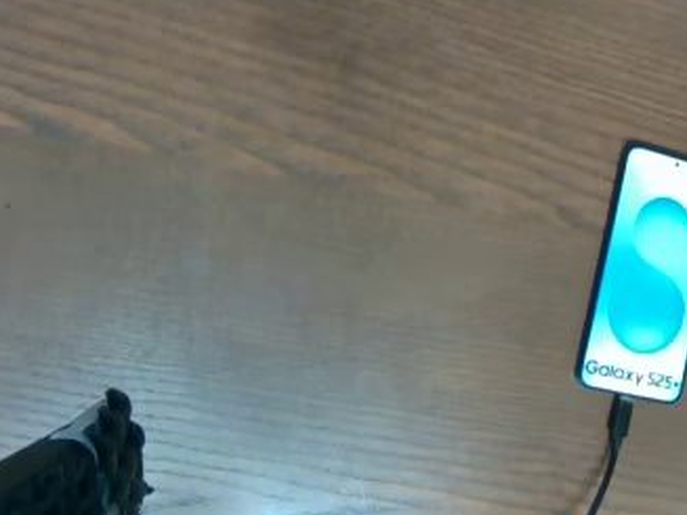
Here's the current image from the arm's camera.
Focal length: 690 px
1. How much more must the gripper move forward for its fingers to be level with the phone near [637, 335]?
11.4 in along the approach axis.
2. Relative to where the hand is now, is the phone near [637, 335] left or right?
For the phone near [637, 335], it's right.
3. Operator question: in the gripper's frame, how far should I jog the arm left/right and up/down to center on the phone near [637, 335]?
Shift 5.1 in right and 7.4 in down.
